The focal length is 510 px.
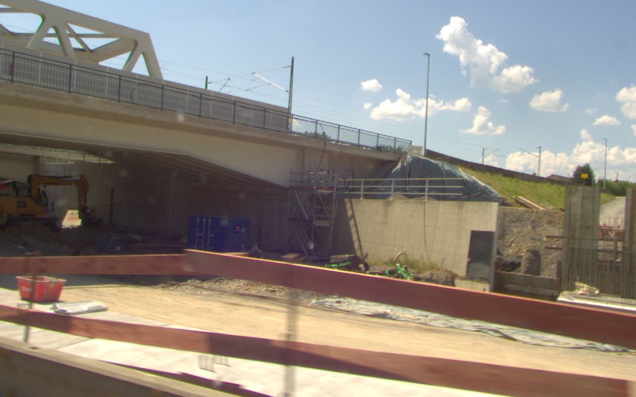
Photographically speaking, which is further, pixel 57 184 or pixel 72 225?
pixel 72 225

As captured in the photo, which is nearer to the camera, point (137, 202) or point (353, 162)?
point (353, 162)

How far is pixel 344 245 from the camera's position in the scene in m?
32.5

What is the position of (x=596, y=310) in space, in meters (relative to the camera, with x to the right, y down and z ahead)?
(11.61, 4.51, 22.07)

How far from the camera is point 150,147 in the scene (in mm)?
26827

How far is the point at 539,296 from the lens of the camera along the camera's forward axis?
26.6 metres

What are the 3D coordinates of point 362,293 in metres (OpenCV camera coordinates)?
(1.85, 3.81, 21.60)

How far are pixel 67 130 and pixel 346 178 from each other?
2009 cm

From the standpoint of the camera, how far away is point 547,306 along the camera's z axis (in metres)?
26.4

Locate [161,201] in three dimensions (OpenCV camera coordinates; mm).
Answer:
(-12754, 279, 41067)

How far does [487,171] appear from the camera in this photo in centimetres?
5252

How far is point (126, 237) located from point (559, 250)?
2713cm

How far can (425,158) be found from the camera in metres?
42.4

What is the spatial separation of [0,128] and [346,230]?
1966 cm

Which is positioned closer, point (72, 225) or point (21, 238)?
point (21, 238)

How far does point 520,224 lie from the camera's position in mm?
33453

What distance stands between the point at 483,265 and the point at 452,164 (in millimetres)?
22342

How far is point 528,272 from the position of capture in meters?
27.8

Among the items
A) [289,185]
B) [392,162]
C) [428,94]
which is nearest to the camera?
[289,185]

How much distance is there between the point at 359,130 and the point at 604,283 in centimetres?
1837

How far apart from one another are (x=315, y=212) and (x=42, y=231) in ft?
57.8

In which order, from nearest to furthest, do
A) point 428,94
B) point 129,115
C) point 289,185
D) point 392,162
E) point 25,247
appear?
point 129,115
point 25,247
point 289,185
point 392,162
point 428,94

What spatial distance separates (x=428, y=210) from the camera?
28789mm
